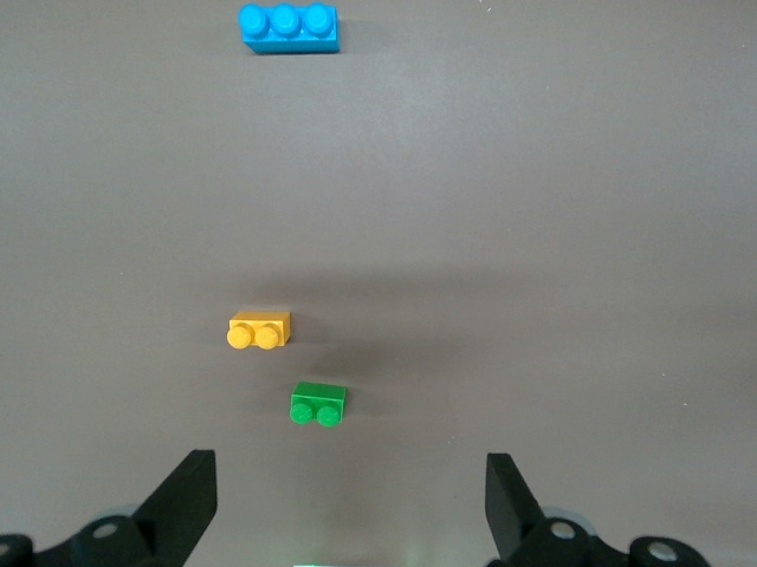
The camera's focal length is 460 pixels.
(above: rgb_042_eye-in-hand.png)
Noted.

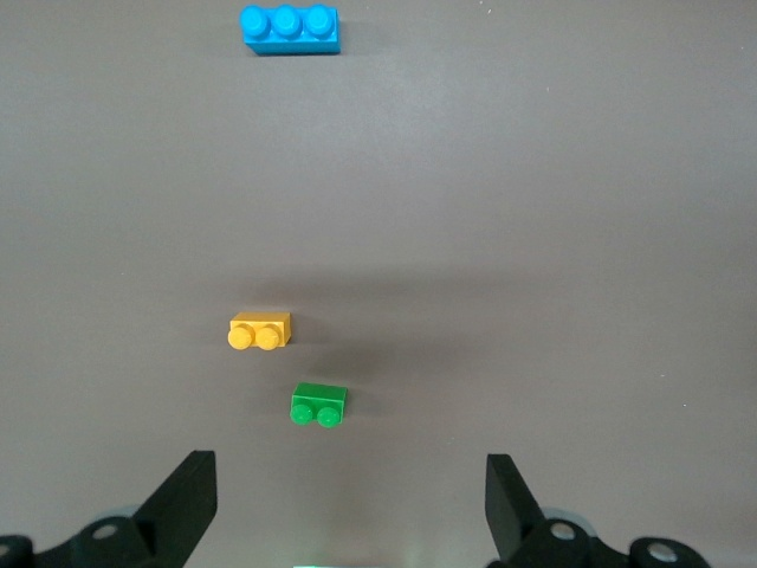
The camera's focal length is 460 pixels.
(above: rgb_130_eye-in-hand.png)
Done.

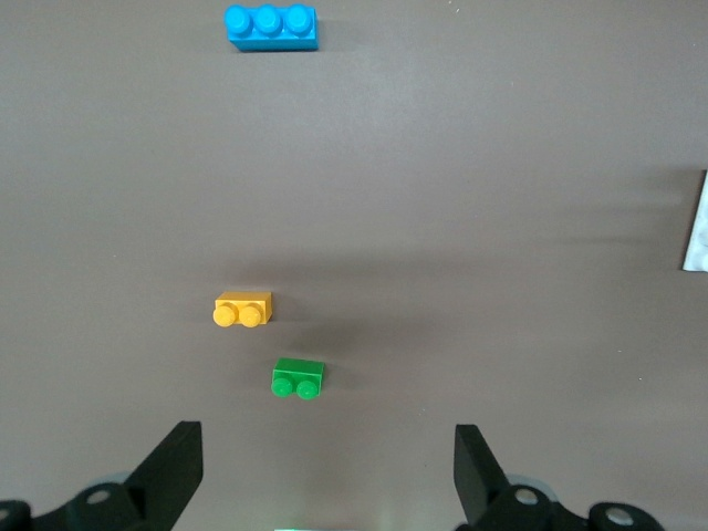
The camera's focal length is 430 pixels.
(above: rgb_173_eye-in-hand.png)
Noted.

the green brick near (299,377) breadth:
6.3 cm
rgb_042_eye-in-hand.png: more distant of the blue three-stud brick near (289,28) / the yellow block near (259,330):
The yellow block
